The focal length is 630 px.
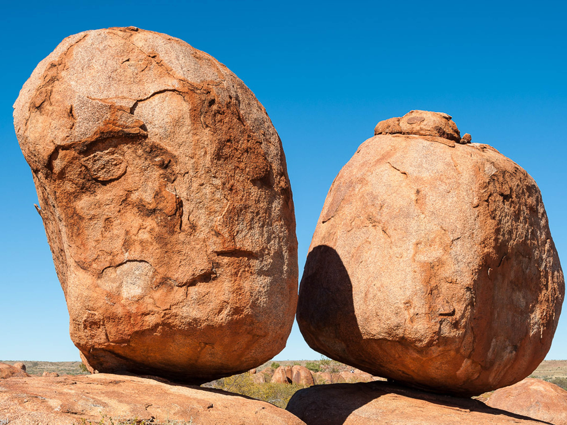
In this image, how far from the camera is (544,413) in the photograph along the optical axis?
1042 centimetres

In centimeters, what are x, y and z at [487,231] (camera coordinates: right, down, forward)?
(204, 19, 636)

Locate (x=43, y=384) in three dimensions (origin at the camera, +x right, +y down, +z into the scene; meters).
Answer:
(-1.68, 1.20, 4.41)

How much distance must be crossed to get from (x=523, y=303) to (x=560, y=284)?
1001 mm

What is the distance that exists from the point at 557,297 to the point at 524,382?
4.65 m

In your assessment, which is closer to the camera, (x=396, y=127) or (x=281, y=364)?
(x=396, y=127)

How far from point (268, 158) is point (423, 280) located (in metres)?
1.98

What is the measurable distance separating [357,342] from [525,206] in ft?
7.91

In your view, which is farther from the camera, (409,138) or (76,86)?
(409,138)

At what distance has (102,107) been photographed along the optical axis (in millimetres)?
4737

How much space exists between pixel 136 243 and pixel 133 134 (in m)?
0.83

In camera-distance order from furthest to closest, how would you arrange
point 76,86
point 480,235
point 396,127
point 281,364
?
point 281,364 → point 396,127 → point 480,235 → point 76,86

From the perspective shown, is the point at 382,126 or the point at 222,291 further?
the point at 382,126

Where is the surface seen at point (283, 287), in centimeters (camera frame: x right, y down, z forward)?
(0, 63, 533)

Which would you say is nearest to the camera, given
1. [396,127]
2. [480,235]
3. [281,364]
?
[480,235]

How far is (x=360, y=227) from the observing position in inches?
265

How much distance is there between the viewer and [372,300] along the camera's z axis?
631 cm

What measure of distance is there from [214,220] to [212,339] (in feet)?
3.16

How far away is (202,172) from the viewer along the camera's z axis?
491 cm

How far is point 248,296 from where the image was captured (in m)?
5.02

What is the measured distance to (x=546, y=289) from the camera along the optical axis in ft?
23.7

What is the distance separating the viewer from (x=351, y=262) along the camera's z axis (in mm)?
6677

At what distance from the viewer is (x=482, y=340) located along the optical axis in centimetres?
638
